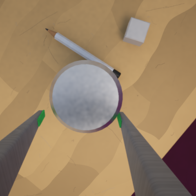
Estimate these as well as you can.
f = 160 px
Prompt: Do you think the block at (136, 32) or pixel (47, 68) is closer to the camera?
Response: the block at (136, 32)

Prompt: is the camera less than 40 centimetres away from the pencil at (80, 50)
Write 1 for yes and 0 for no.
Response: 1

Prompt: Does the can at (85, 96) lie farther from the camera than pixel (123, 184)? Write 1 for yes and 0 for no.
Response: 0

Prompt: What's the z-distance of pixel (155, 7) from the camera?
Response: 25 centimetres

Prompt: If you stretched a string from the can at (85, 96) straight to the pencil at (80, 50), how long would it be?
Response: 13 centimetres

Prompt: Give an estimate of the distance between the block at (136, 32) and pixel (47, 68).
Response: 15 centimetres

